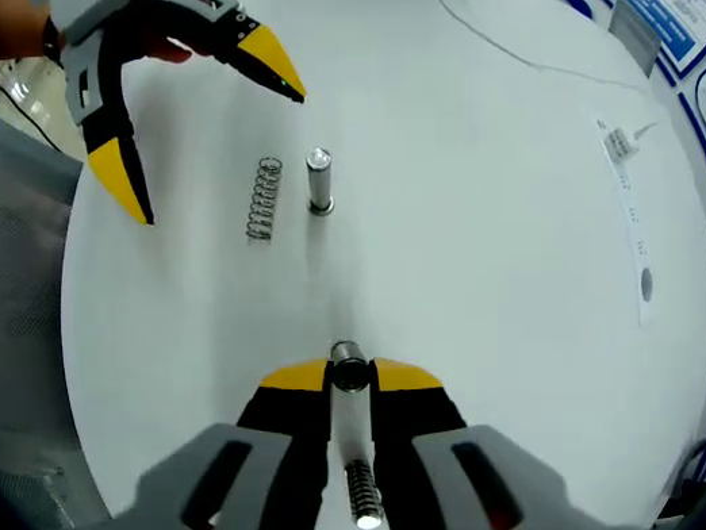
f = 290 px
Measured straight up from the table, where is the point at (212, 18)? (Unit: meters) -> 0.095 m
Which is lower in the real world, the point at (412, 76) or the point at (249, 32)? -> the point at (412, 76)
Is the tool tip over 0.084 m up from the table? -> no
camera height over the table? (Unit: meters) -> 0.172 m
